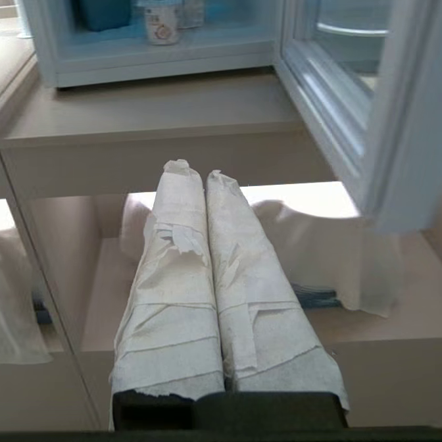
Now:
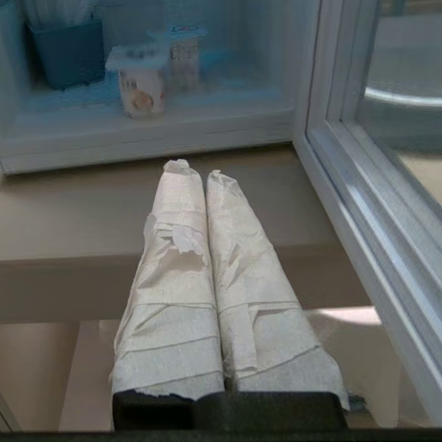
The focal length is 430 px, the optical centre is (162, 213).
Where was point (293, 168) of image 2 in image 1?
[275, 86]
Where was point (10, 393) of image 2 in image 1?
[55, 271]
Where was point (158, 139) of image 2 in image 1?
[173, 61]
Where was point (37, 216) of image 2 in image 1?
[87, 112]
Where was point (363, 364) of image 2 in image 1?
[332, 255]
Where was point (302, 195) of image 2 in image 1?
[278, 97]
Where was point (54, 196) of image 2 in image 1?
[97, 102]
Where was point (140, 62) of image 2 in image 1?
[161, 2]
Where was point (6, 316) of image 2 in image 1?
[62, 188]
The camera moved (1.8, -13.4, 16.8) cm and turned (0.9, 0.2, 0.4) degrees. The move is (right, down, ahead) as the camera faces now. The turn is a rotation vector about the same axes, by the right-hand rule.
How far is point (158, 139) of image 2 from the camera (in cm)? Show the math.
Same point in image 1: (173, 61)
Lens distortion: small
Corrected for the turn = (173, 61) rotated by (-0.9, -0.2, -0.4) degrees = (170, 69)
Parallax in y = 69 - 139 = -70 px
Pixels from centre = 69 - 213 = -144 px
Depth = (focal length · move down - pixels from centre · move ahead) / parallax = (430 · (-13.4) - (-144) · 16.8) / (-70) = (-5762 - (-2419.2)) / (-70) = -3342.8 / (-70) = 47.8 cm
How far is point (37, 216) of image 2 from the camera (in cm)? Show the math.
Same point in image 1: (87, 112)
Lens distortion: small
Corrected for the turn = (87, 112) rotated by (-0.9, -0.2, -0.4) degrees = (85, 120)
Parallax in y = 120 - 216 = -96 px
Pixels from centre = 120 - 213 = -93 px
Depth = (focal length · move down - pixels from centre · move ahead) / parallax = (430 · (-13.4) - (-93) · 16.8) / (-96) = (-5762 - (-1562.4)) / (-96) = -4199.6 / (-96) = 43.7 cm
